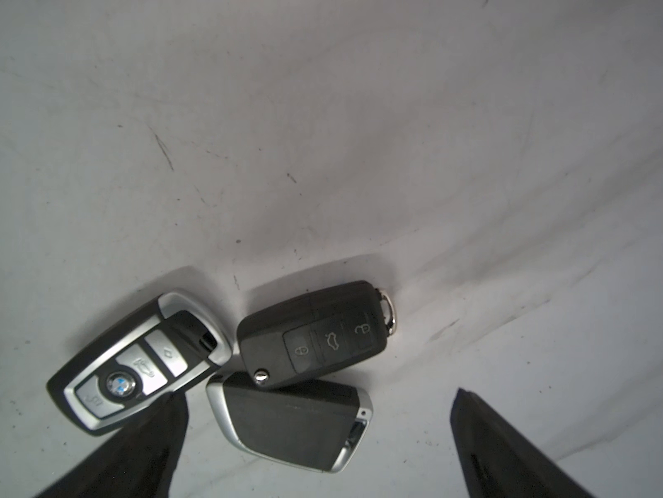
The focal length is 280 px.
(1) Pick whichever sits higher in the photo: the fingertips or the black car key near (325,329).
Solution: The black car key near (325,329)
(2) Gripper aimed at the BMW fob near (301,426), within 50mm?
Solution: Yes
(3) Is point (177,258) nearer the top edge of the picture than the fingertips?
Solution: Yes
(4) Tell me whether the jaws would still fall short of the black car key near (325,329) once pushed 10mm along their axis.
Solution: Yes
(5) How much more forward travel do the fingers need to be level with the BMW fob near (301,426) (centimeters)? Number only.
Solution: 1.8
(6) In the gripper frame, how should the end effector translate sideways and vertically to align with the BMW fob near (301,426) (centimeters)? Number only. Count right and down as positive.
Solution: (-0.9, 3.7)
